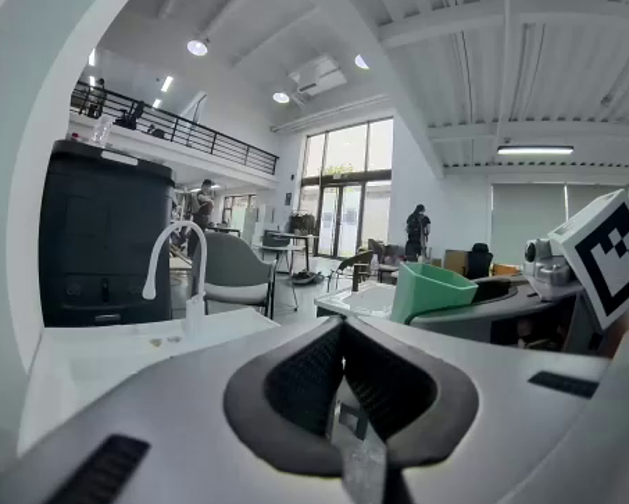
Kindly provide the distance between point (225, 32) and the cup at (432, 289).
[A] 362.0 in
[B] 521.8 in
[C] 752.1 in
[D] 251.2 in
D

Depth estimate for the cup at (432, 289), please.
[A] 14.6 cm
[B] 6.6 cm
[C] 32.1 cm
A

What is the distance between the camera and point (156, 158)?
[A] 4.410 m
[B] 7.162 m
A

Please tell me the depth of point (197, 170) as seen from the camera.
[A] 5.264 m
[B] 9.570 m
A

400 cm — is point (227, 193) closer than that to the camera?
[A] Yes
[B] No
B

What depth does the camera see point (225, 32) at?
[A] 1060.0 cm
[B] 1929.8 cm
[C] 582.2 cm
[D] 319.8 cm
D

